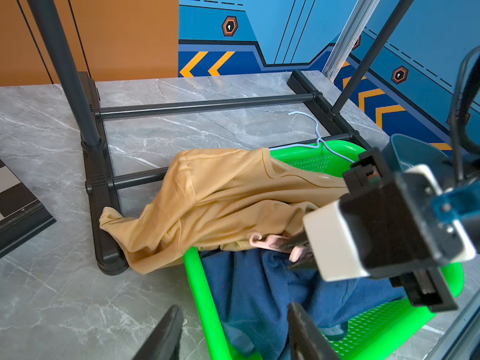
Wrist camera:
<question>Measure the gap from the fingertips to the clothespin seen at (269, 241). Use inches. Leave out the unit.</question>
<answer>4.8</answer>
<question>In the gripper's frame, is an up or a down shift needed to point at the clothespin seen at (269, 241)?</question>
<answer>down</answer>
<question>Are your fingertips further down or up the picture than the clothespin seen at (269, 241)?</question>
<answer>down</answer>
